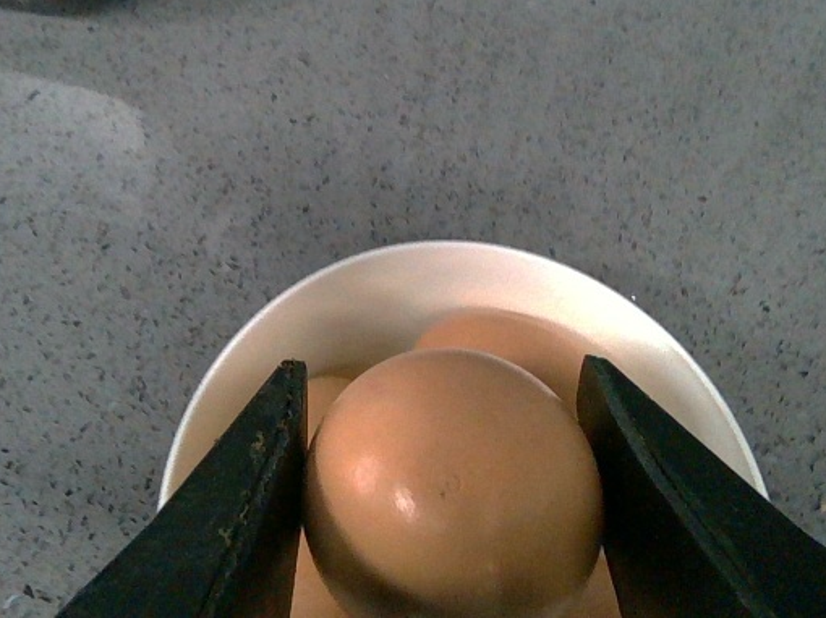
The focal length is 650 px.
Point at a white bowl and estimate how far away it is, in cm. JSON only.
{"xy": [358, 311], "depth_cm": 15.4}
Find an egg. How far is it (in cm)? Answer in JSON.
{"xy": [451, 505], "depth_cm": 7.3}
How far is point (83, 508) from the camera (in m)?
0.168
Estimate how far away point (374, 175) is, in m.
0.229
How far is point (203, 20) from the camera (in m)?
0.277
